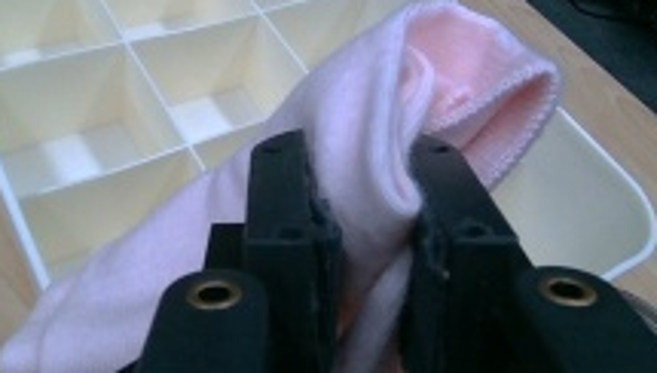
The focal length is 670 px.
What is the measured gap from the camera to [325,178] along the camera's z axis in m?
0.090

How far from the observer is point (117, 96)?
0.280m

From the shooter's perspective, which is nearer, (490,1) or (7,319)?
(7,319)

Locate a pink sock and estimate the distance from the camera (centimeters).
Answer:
(411, 102), 9.9 centimeters

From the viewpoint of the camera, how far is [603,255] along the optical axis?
0.833 feet

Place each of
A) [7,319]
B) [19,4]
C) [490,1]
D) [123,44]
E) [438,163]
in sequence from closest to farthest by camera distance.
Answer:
1. [438,163]
2. [7,319]
3. [123,44]
4. [19,4]
5. [490,1]

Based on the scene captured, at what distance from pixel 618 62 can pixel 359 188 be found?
1479mm

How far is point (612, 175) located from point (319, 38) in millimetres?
146

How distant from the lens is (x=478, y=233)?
7.6cm

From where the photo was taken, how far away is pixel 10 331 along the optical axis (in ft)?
0.759

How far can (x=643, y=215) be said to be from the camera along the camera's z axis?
238 millimetres

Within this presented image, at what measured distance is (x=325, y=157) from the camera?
0.300 ft

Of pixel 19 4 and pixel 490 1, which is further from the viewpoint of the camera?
pixel 490 1

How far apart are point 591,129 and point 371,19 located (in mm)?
145

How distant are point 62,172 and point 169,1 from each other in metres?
0.105

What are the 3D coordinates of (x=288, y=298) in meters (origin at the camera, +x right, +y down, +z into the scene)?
(-0.004, 0.012, 0.073)

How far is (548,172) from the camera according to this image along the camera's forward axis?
0.266m

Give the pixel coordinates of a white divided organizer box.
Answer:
(105, 4)

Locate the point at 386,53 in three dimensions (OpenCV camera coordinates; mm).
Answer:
(8, -19, 96)
